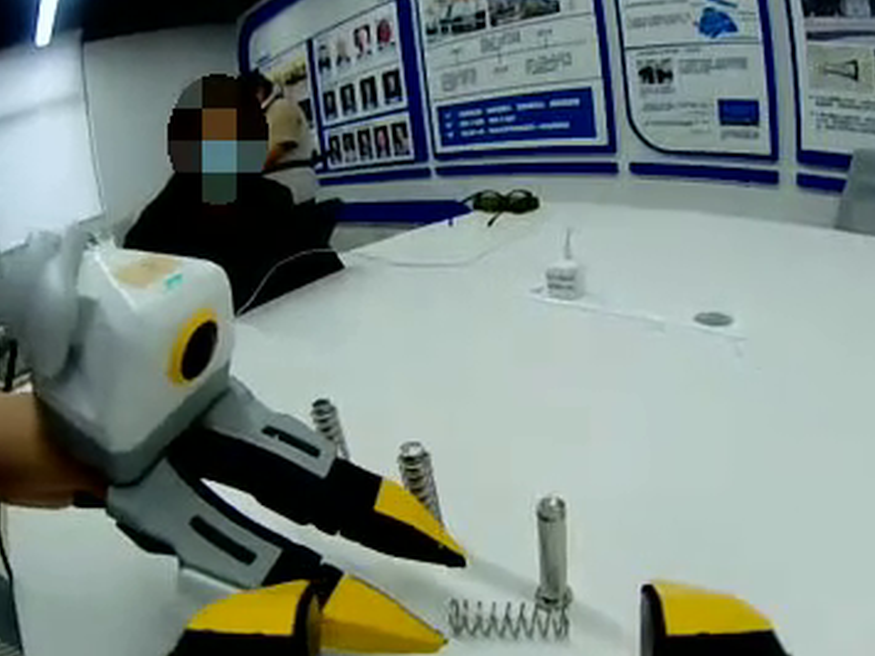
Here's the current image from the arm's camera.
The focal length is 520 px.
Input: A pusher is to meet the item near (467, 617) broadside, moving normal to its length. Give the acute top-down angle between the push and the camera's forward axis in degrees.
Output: 11°
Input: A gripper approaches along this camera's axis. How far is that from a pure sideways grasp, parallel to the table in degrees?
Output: 21°
